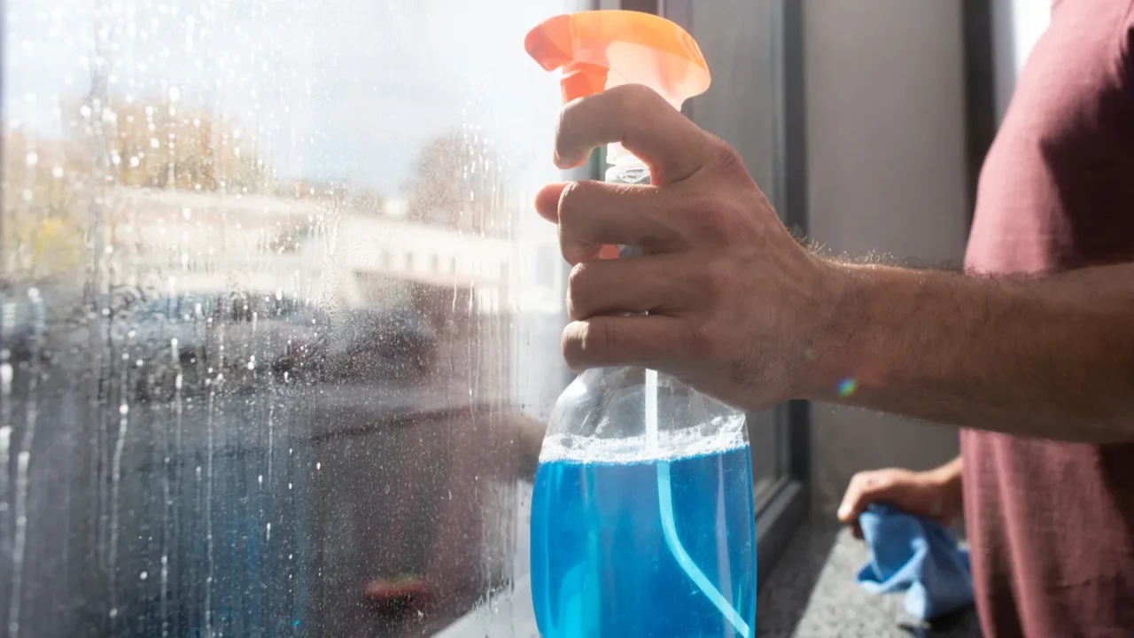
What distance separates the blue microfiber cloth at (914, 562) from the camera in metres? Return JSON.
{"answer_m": 0.682}
